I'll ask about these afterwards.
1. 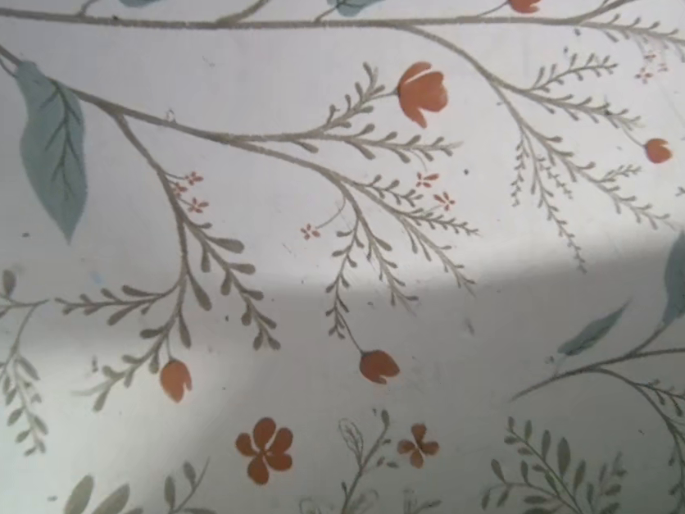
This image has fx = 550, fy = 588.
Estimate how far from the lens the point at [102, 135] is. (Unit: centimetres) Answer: 14.7
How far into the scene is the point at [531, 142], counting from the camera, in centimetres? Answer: 16.6
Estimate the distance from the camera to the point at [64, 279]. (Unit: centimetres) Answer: 14.4
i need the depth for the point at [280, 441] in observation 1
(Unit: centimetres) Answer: 15.2
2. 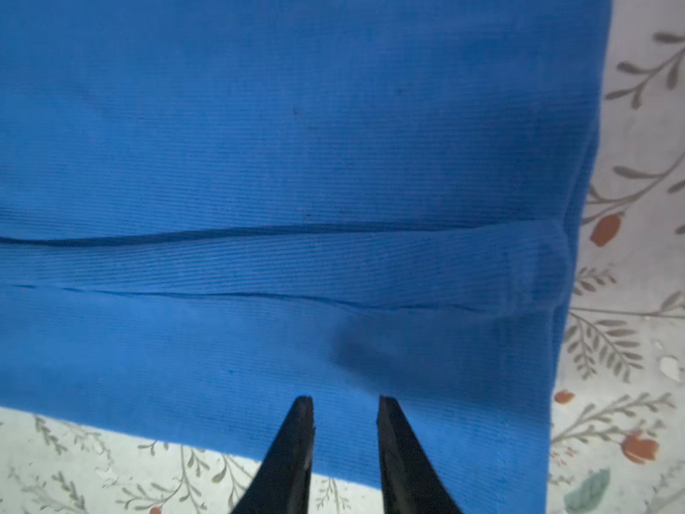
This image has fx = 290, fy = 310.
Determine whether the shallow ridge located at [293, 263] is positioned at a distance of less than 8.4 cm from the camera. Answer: nope
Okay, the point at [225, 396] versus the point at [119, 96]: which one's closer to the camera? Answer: point at [119, 96]
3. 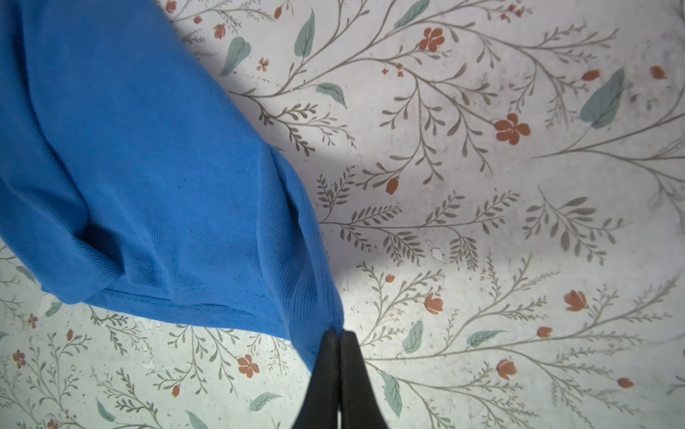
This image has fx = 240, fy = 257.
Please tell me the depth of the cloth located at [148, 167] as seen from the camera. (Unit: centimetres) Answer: 19.0
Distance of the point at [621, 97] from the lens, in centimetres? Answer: 13.8
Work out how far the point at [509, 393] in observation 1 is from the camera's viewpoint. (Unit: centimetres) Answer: 16.4
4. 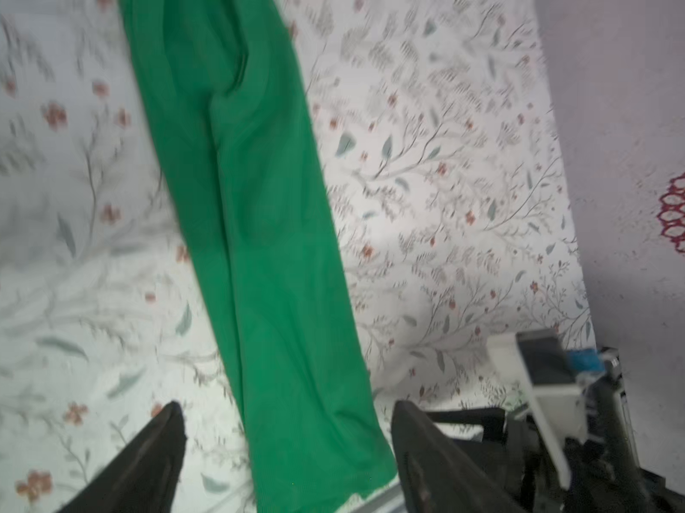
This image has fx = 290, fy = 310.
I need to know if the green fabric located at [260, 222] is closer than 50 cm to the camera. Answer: yep
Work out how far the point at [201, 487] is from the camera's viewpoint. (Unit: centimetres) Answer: 22.1
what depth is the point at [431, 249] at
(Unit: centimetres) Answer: 37.9
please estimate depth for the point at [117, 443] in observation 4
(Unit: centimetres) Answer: 19.2
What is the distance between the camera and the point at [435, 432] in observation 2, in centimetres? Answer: 11.4
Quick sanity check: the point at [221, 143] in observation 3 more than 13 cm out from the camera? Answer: yep
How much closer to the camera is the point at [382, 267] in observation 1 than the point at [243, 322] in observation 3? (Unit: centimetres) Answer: 3.0
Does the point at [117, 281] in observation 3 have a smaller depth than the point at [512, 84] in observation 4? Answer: yep
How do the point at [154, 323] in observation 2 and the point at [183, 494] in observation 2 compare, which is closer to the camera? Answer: point at [154, 323] in observation 2
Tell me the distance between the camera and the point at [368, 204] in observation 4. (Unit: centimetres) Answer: 33.4
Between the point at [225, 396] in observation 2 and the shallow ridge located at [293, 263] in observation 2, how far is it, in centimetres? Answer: 6.9
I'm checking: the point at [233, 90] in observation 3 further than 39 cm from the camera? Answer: nope
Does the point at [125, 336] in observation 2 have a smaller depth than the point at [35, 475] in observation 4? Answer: yep
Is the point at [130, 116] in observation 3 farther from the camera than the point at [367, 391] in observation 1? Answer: yep
